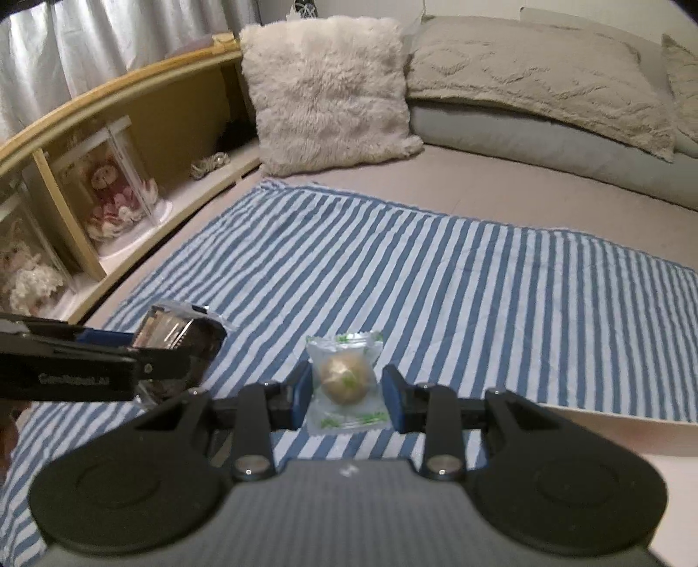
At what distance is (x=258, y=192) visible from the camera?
21.38 inches

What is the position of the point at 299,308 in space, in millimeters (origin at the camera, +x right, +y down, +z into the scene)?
(-57, 12, 366)

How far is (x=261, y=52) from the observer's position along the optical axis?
0.491 meters

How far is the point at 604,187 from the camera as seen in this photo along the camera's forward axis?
1.690 ft

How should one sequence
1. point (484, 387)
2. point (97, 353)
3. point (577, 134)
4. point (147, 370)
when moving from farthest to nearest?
point (577, 134) → point (484, 387) → point (147, 370) → point (97, 353)

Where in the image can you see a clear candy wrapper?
(347, 380)

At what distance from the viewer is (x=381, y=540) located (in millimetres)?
39

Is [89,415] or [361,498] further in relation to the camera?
[89,415]

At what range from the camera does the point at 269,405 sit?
92mm

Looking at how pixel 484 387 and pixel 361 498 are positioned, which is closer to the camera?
pixel 361 498

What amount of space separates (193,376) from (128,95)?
0.482m

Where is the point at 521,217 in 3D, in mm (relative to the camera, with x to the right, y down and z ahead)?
(277, -129, 457)

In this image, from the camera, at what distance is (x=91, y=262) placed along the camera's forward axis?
0.381m

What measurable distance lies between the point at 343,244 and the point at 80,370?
0.371m

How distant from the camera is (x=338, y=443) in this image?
246mm

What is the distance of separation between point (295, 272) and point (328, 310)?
0.080m

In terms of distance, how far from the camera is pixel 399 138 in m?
0.636

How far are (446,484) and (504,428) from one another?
25 millimetres
